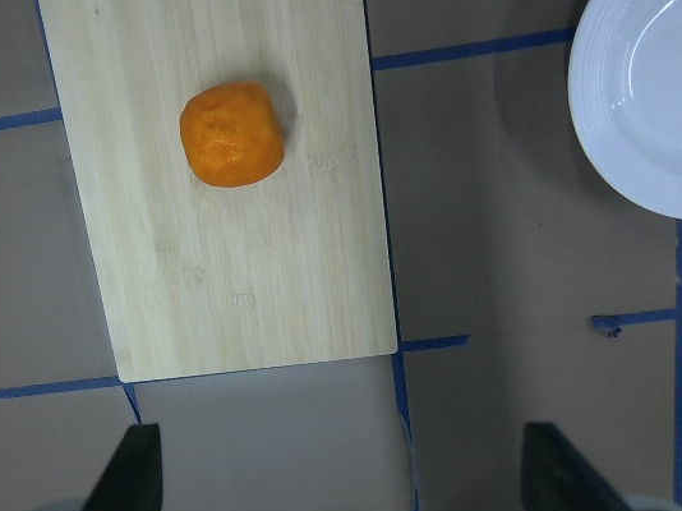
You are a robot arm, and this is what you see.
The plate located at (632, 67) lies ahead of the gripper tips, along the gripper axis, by 29.9 cm.
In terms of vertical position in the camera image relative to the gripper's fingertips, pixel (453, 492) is further down.
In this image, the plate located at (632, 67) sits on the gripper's right.
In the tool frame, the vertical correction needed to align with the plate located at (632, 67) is 14.3 cm up.
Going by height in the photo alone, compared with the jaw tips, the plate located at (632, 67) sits higher.
